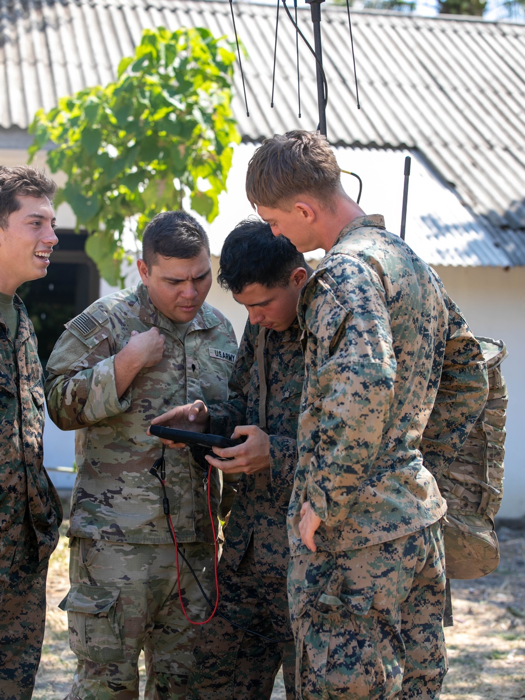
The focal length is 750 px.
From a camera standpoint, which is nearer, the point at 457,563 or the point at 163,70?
the point at 457,563

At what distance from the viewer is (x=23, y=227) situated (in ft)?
8.94

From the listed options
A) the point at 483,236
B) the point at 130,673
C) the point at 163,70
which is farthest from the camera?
the point at 483,236

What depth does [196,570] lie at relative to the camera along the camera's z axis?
2896mm

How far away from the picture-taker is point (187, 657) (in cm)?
287

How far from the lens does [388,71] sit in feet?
28.0

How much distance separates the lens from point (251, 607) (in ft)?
9.37

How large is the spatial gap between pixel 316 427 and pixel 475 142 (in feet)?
22.3

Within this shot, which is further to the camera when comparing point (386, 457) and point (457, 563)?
point (457, 563)

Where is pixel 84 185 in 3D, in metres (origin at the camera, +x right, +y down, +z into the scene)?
(-1.27, -1.18, 5.38)

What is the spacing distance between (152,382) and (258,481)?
1.83 ft

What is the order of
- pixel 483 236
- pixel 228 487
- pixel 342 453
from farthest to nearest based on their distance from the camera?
pixel 483 236
pixel 228 487
pixel 342 453

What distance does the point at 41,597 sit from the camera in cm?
281

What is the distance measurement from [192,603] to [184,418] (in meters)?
0.73

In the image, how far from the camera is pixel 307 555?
6.95 ft

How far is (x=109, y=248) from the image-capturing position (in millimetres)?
5465

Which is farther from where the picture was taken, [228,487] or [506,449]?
[506,449]

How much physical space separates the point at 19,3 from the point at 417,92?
4.46 m

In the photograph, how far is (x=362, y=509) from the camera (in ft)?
6.68

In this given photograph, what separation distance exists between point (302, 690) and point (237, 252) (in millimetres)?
1424

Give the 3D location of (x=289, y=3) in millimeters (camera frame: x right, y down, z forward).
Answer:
(315, -4117, 8906)

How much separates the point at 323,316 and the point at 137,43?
21.9ft

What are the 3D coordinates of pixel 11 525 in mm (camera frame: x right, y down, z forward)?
(-885, 621, 2646)
